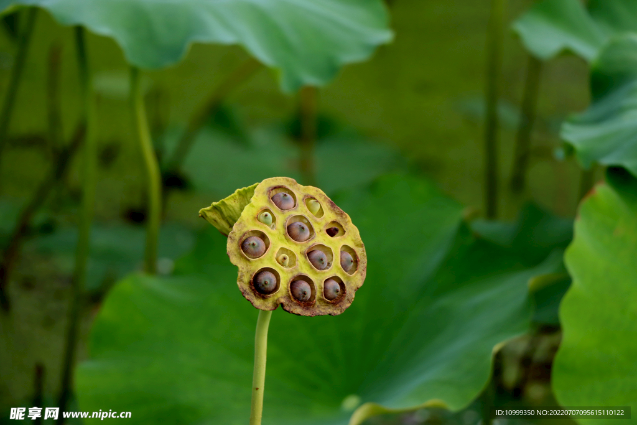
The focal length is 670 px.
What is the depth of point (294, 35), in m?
0.680
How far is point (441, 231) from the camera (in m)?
0.695
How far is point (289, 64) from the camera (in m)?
0.666
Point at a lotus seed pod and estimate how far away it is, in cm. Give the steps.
Pixel: (291, 247)
Edge pixels: (227, 197), (353, 297)
Span in pixels = √((353 - 227)² + (297 - 197)²) = 161 px
True span ≈ 9.7 cm
Depth = focal length × true span / span in pixels = 670 × 9.7 / 161 = 40.4 cm
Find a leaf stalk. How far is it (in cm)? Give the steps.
Pixel: (150, 172)
Edge pixels: (136, 69), (155, 271)
Span in pixels = √((155 - 136)² + (271 - 69)²) = 203 px
True span ≈ 22.3 cm
Depth = focal length × true span / span in pixels = 670 × 22.3 / 203 = 73.6 cm
